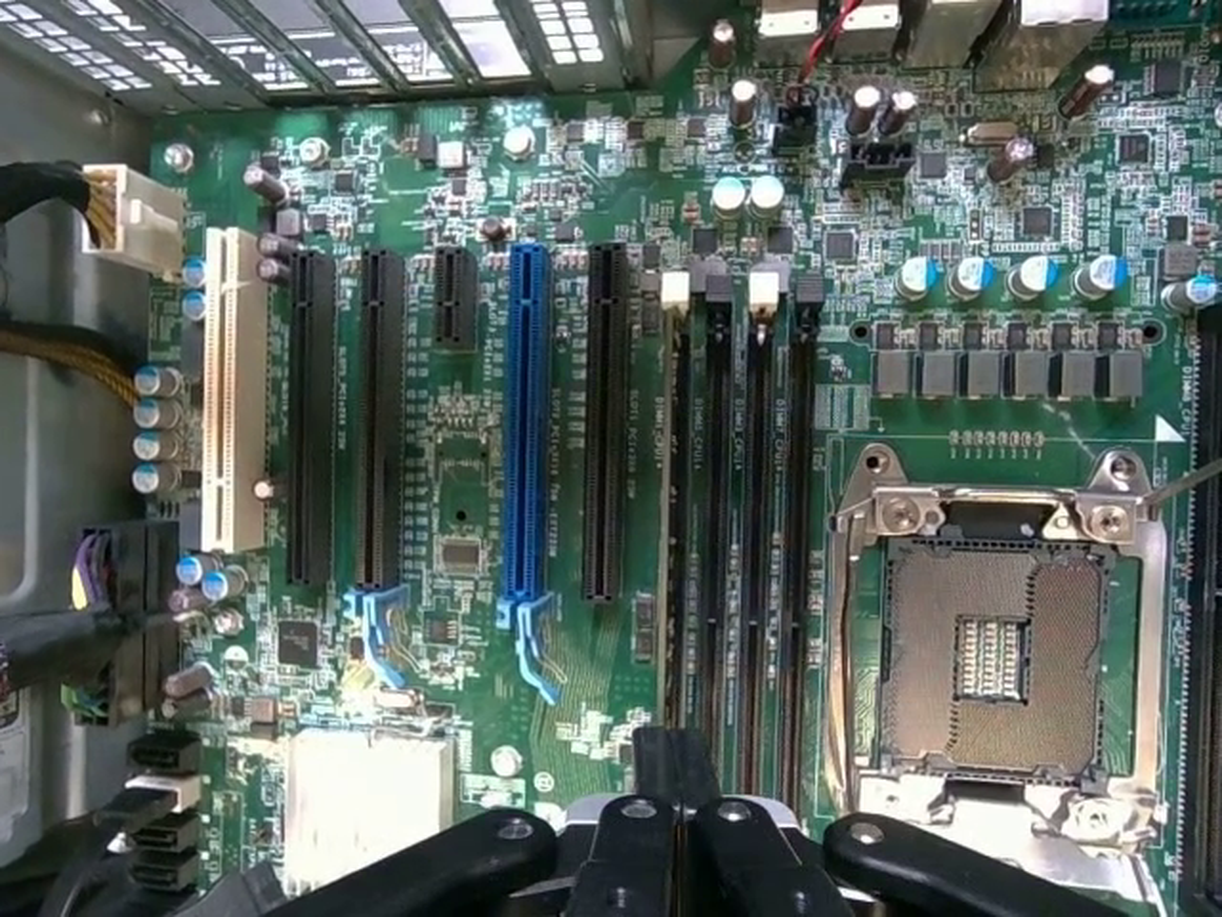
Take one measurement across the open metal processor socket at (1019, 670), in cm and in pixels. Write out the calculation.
True size ≈ 7.7 cm
Edges: (830, 665), (1162, 675)
Size in pixels = √((1162 − 830)² + (675 − 665)²) = 332 px
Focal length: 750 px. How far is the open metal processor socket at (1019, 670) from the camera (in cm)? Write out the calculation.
Depth = focal length × true size ÷ size in pixels = 750 × 7.7 ÷ 332 = 17.4 cm
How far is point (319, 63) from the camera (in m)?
0.190
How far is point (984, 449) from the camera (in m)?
0.183
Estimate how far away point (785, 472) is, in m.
0.189
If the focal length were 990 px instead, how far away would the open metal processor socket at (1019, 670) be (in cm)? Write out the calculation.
Depth = focal length × true size ÷ size in pixels = 990 × 7.7 ÷ 332 = 23.0 cm
